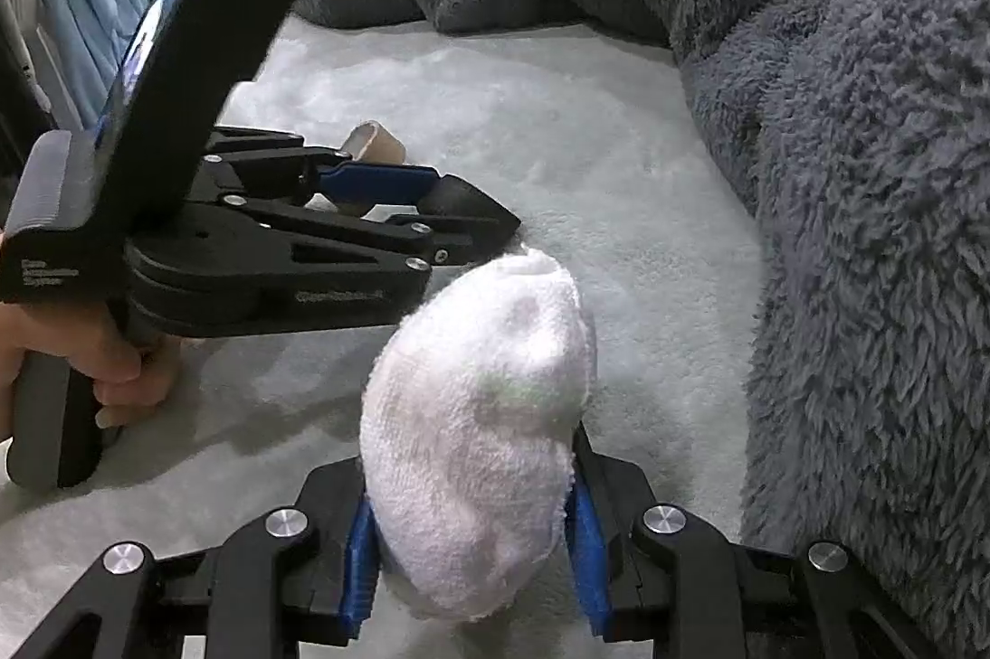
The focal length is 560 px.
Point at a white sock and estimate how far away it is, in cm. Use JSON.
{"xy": [480, 441], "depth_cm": 8.2}
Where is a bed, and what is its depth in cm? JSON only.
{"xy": [597, 160], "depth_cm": 26.4}
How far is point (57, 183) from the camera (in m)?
0.120
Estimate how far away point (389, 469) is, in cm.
8.5
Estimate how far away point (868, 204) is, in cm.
6.6
